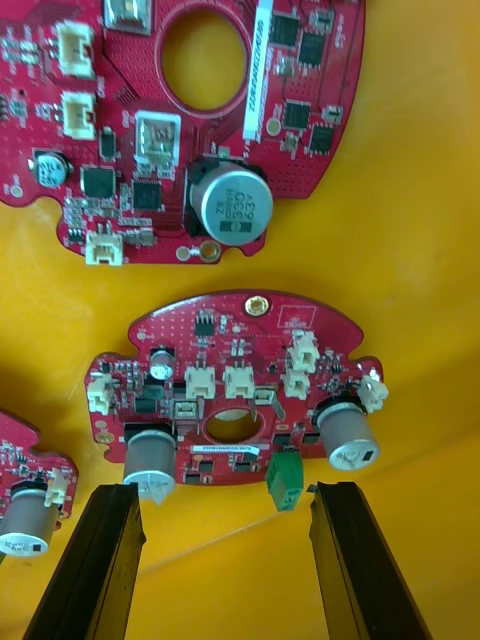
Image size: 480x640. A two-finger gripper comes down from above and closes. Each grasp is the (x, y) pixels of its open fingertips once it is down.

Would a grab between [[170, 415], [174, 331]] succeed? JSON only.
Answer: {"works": false, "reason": "too_narrow"}

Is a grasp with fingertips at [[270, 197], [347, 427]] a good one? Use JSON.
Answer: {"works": false, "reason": "blocked"}

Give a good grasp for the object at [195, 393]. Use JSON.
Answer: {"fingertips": [[48, 295], [189, 490]]}

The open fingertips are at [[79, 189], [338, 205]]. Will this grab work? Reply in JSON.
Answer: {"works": true}

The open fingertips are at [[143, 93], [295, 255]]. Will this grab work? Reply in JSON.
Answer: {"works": true}

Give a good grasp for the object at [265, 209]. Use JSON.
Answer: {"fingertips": [[139, 199], [296, 189]]}

